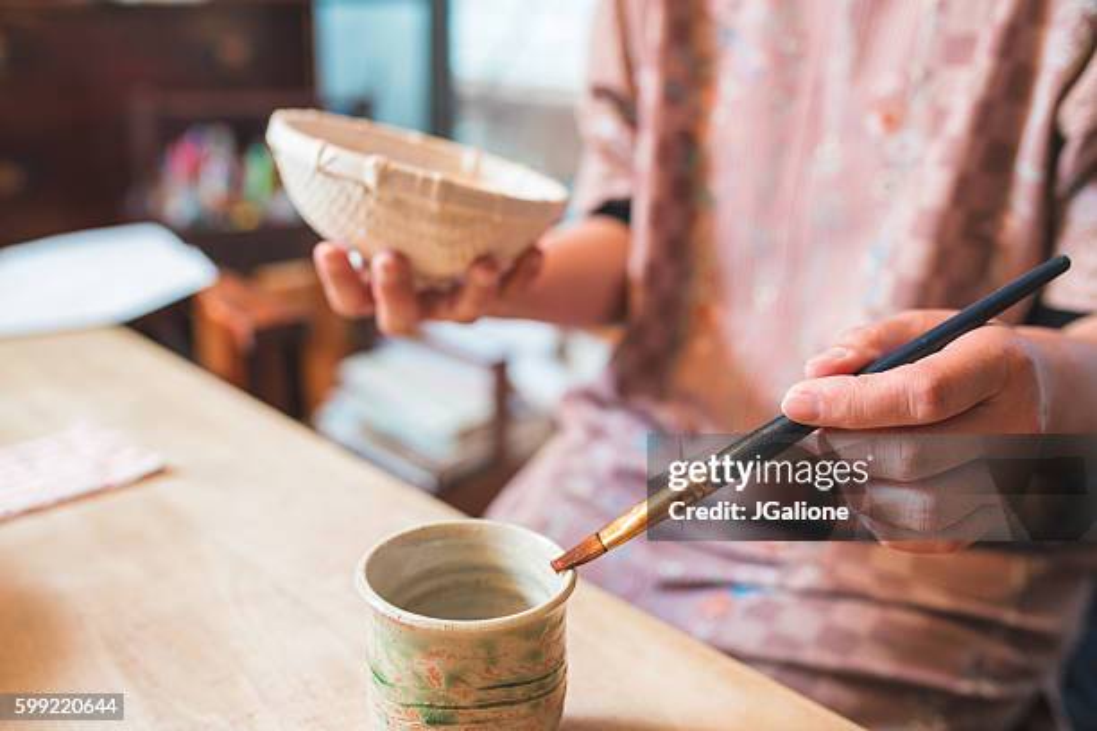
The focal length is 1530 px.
<question>distance camera the woven bowl at (x=411, y=192)
[centimetres] A rough figure will do.</question>
<answer>65</answer>
<question>Which is farther from the spot the photo was taken from, point (x=217, y=463) or the paintbrush at (x=793, y=429)?</question>
<answer>point (x=217, y=463)</answer>
<question>Judging by depth only, is point (x=920, y=396) nearer to the viewer than point (x=345, y=493)?</question>
<answer>Yes.</answer>
